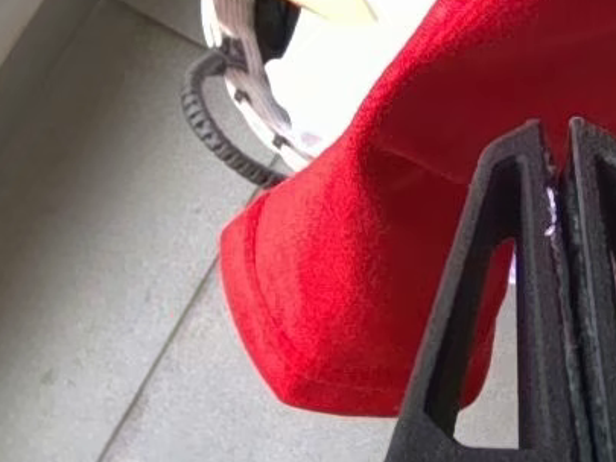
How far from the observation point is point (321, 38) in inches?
24.98

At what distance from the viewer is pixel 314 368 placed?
0.704 ft

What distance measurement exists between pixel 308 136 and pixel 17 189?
496mm

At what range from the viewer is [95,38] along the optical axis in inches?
40.57

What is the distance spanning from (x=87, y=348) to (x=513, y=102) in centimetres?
87.3

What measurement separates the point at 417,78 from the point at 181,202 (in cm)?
85.3

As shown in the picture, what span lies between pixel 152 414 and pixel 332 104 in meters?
0.47

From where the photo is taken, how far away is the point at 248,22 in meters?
0.67

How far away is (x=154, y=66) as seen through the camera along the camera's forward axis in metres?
1.01

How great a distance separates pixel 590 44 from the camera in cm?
16.0

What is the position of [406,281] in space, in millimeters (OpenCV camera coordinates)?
(18, 9, 186)

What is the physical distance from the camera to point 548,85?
163mm

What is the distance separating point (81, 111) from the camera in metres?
1.02

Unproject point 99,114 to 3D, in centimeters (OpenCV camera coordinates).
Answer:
(-20.4, -11.7, 101.9)

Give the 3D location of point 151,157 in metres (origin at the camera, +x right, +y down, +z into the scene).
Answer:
(-0.151, -0.074, 1.004)

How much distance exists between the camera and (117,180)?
100.7 centimetres
